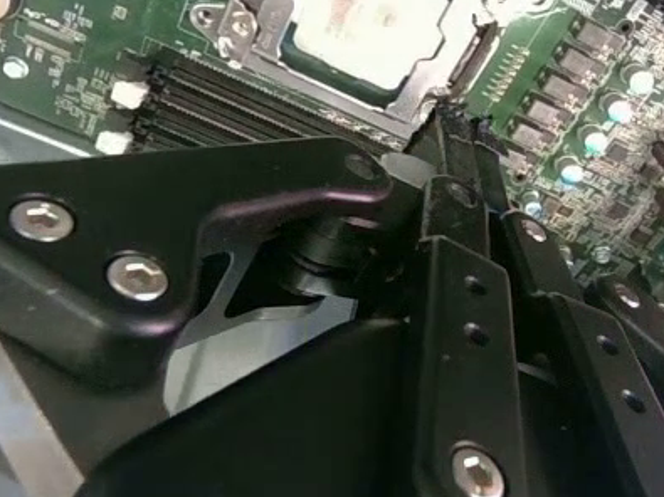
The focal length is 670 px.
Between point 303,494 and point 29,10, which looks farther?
point 29,10

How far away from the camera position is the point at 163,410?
74 mm

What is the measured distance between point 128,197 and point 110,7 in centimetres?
16.3

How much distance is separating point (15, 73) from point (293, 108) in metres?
0.094

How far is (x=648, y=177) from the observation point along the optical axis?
24.0cm

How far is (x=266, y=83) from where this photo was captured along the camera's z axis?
0.756 feet

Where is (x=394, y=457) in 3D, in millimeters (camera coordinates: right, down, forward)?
(6, 21, 68)

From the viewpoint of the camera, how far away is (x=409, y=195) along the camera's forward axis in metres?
0.121

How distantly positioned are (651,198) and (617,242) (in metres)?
0.023

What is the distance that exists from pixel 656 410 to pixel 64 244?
72mm

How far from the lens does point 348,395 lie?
76 millimetres

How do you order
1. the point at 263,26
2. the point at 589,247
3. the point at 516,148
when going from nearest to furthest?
the point at 263,26, the point at 516,148, the point at 589,247

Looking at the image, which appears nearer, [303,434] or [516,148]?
[303,434]

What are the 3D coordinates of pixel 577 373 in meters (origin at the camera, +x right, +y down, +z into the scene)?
(0.032, 0.016, 0.086)

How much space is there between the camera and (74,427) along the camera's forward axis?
0.068 meters

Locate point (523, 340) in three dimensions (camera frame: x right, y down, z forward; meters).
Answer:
(0.030, 0.014, 0.103)

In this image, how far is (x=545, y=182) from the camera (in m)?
0.245

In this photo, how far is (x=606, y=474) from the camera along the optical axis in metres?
0.073

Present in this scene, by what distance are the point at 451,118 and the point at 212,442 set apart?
0.356ft

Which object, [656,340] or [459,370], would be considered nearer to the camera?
[459,370]

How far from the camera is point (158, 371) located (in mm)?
75

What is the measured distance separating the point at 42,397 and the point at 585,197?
0.221 metres

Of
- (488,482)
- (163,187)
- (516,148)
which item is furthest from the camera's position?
(516,148)
